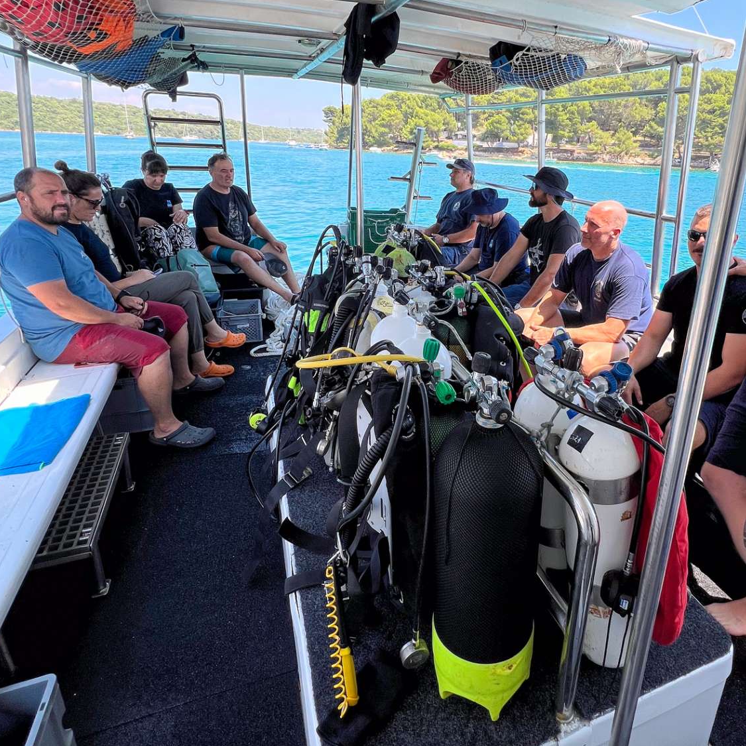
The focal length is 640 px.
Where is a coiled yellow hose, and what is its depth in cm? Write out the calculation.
Location: (339, 648)
Opposite edges: (328, 563), (343, 715)
Size in pixels = sqrt((343 - 328)**2 + (715 - 563)**2) = 153 px
Actual size ~ 37.1 cm
Distance = focal length * actual size / size in pixels = 640 * 37.1 / 153 = 155.2 cm
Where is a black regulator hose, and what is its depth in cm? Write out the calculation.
Location: (425, 509)
Opposite edges: (417, 636), (422, 382)
Size in pixels = sqrt((422 - 417)**2 + (636 - 382)**2) = 254 px
Actual size ~ 57.4 cm
Distance = focal length * actual size / size in pixels = 640 * 57.4 / 254 = 144.6 cm
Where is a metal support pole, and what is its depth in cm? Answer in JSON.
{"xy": [713, 281], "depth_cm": 108.1}
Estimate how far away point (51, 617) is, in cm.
218.5
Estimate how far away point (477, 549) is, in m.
1.366
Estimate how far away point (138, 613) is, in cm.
228.1
